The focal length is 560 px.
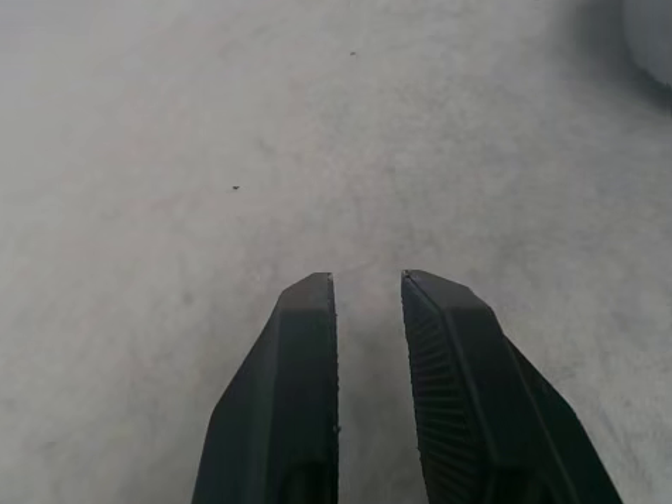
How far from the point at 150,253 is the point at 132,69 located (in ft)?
0.32

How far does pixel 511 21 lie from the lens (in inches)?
6.80

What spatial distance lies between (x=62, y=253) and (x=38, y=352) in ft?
0.11

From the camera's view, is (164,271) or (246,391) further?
(164,271)

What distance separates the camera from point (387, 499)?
0.346ft

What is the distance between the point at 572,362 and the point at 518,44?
10.0 cm

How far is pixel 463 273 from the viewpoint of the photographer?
12.9cm

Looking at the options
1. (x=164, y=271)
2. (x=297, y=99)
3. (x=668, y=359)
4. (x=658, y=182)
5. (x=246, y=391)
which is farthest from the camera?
(x=297, y=99)

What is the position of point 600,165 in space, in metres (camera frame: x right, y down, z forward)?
(0.064, -0.021, 0.136)

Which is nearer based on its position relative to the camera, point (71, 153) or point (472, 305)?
point (472, 305)

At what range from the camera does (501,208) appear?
13.7cm

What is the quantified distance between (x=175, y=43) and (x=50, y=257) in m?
0.10

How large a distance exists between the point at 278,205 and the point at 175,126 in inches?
2.33

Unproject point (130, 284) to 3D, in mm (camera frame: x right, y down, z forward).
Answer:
(-58, 9, 154)

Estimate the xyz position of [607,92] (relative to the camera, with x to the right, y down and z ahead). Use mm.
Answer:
(71, -42, 148)

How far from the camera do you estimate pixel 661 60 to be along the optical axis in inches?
5.25

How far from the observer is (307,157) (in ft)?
0.54

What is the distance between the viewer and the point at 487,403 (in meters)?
0.07

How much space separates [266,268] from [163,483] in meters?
0.06

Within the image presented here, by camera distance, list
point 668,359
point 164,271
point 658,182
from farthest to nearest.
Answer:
point 164,271, point 658,182, point 668,359

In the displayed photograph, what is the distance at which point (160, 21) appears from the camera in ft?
0.76

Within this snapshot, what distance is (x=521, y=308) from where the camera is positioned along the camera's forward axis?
121 mm

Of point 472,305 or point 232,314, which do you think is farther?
point 232,314
